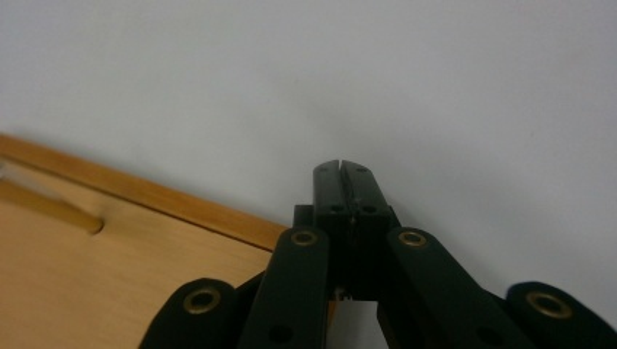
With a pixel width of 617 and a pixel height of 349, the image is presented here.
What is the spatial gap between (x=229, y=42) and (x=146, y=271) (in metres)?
0.124

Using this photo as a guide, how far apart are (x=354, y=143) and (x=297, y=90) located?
0.040m

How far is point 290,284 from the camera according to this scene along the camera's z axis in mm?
60

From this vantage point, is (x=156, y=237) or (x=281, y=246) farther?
(x=156, y=237)

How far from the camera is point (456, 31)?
0.168 m

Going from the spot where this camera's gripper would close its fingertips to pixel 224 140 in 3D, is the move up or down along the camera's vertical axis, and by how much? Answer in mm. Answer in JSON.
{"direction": "up", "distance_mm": 24}

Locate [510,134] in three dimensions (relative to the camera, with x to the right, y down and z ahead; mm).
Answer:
(90, -18, 140)

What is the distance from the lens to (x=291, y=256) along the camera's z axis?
0.225 feet

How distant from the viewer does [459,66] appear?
158mm

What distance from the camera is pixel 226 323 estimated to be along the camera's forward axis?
0.055 metres

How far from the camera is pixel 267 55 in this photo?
0.545 feet

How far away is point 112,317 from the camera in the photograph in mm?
96

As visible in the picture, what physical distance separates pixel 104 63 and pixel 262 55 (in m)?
0.086

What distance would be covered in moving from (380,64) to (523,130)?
0.072m

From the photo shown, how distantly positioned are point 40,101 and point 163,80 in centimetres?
6.3

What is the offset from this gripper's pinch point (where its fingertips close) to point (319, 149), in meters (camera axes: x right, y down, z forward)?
(-0.004, -0.020, 0.028)

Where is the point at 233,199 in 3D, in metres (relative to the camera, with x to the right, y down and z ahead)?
(-0.031, 0.010, 0.132)

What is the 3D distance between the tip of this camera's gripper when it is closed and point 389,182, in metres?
0.033

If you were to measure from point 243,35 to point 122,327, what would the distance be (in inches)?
5.82

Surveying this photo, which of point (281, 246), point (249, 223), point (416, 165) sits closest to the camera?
point (281, 246)

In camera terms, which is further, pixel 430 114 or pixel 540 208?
pixel 430 114

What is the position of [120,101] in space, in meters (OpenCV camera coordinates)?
(-0.094, -0.037, 0.157)

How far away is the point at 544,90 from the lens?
5.87 inches

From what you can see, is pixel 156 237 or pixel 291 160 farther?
pixel 291 160

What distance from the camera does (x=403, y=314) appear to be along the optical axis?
0.222 ft

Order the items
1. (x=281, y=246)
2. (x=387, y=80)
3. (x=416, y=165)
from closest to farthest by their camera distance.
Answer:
(x=281, y=246) < (x=416, y=165) < (x=387, y=80)

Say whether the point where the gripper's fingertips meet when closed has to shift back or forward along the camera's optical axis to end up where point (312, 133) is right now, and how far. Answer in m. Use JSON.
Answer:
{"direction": "forward", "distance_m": 0.032}
